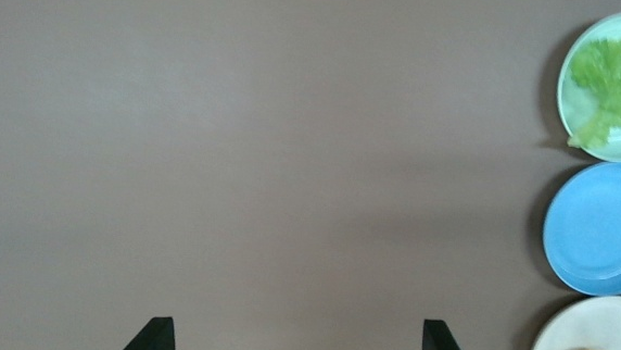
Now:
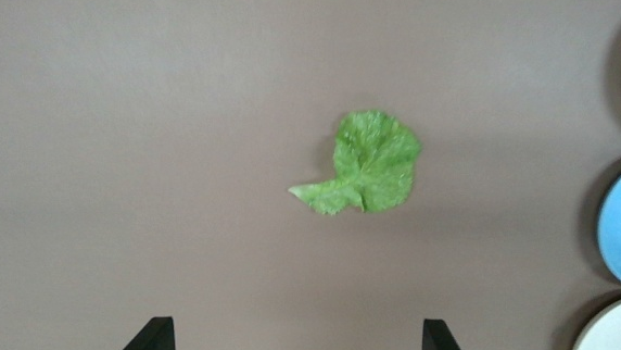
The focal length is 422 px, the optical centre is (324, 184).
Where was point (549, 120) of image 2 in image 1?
[492, 140]
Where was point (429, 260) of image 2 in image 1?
[390, 273]
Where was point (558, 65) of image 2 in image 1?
[496, 92]
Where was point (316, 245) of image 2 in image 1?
[285, 262]
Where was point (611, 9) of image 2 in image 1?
[539, 41]
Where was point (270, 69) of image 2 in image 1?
[237, 104]
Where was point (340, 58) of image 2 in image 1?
[299, 92]
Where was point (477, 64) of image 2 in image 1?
[423, 93]
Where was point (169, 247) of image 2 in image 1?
[150, 268]
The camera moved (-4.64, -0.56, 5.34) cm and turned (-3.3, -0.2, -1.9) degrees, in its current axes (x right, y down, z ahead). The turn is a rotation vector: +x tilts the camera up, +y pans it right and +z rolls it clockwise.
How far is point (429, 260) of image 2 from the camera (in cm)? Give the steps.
Same point in image 1: (390, 273)
Lens distortion: small
Corrected for the turn = (390, 273) rotated by (3.3, 0.2, 1.9) degrees = (388, 250)
Parallax in x = 388 - 429 = -41 px
Pixels from centre = 388 - 324 = 64 px
Depth = (focal length × move right - pixels from centre × move ahead) / parallax = (422 × (-4.64) - 64 × 5.34) / (-41) = (-1958.08 - 341.76) / (-41) = -2299.84 / (-41) = 56.1 cm
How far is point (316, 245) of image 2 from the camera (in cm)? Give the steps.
Same point in image 1: (285, 262)
Lens distortion: small
Corrected for the turn = (285, 262) rotated by (3.3, 0.2, 1.9) degrees = (285, 236)
Parallax in x = 285 - 316 = -31 px
Pixels from centre = 285 - 324 = -39 px
Depth = (focal length × move right - pixels from centre × move ahead) / parallax = (422 × (-4.64) - (-39) × 5.34) / (-31) = (-1958.08 - (-208.26)) / (-31) = -1749.82 / (-31) = 56.4 cm
